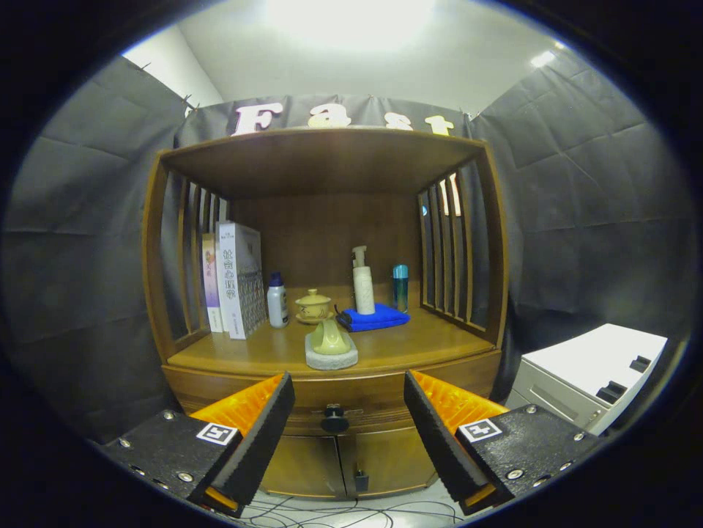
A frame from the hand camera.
[request] Which of these two is further from the camera: the bench at pixel [412, 345], the wooden cabinet at pixel [325, 345]?
[A] the wooden cabinet
[B] the bench
[reply] [B]
[request] Which of these two is further from the camera: the spot at [168, 350], the lidded cup at pixel [313, 306]?
[A] the lidded cup at pixel [313, 306]
[B] the spot at [168, 350]
[reply] [A]
[request] Which of these two is further from the camera: the spot at [519, 348], the blue cloth at pixel [376, 317]?
[A] the spot at [519, 348]
[B] the blue cloth at pixel [376, 317]
[reply] [A]
[request] Which of these two is further from the camera: the spot at [523, 401], the spot at [217, 413]?
[A] the spot at [523, 401]
[B] the spot at [217, 413]
[reply] [A]
[request] Which of these two is further from the camera: the spot at [408, 222], the spot at [288, 449]?
[A] the spot at [288, 449]
[B] the spot at [408, 222]
[reply] [B]
[request] Please tell me the depth of the spot at [521, 380] as seen from the camera.
[A] 702 mm
[B] 181 mm
[C] 284 mm
[D] 447 mm
[reply] [D]
[request] Find the distance between the blue cloth at pixel [376, 317] and the lidded cup at pixel [313, 306].
[A] 82 mm
[B] 49 mm
[C] 138 mm
[reply] [C]
[request] Tell me how far it is between the wooden cabinet at pixel [325, 345] and the bench at pixel [412, 345].
[A] 156 mm
[B] 275 mm
[reply] [A]
